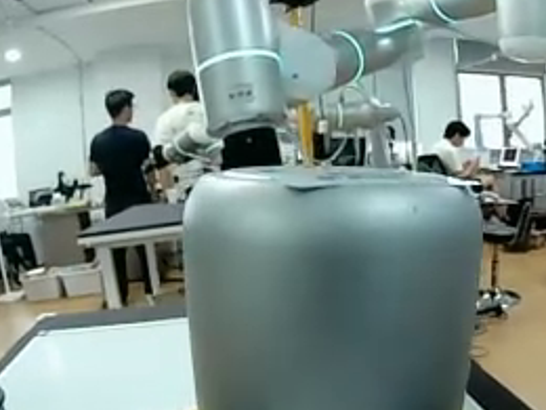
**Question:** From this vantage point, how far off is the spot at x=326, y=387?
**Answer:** It's 0.067 m away.

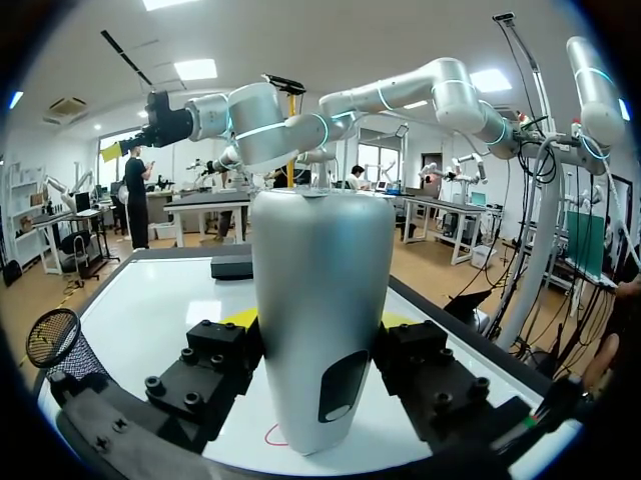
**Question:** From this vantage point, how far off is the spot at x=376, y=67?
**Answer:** It's 2.253 m away.

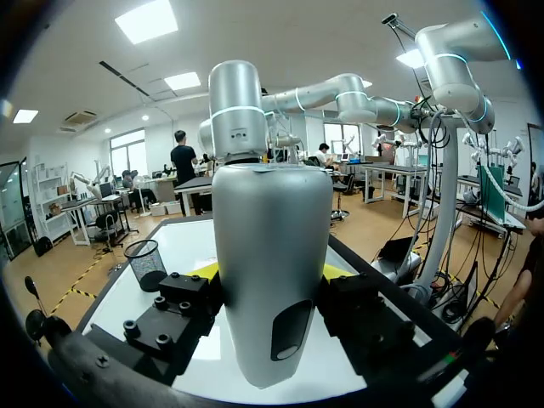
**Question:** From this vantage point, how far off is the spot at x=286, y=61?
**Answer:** It's 2.408 m away.

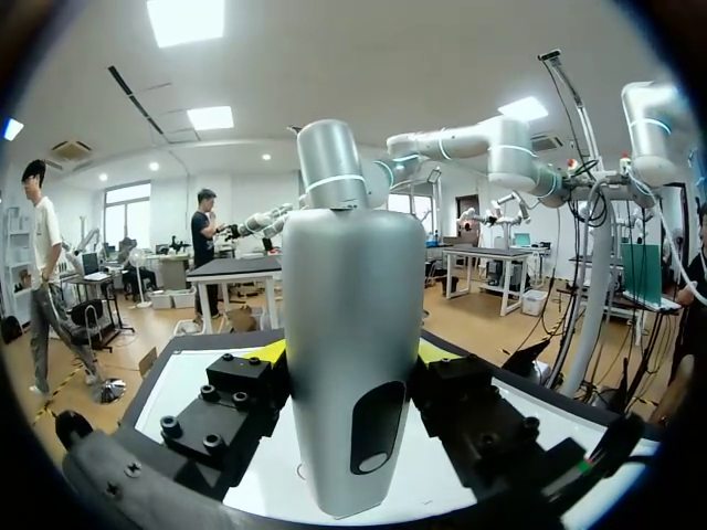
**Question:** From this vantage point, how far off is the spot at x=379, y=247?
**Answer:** It's 0.073 m away.

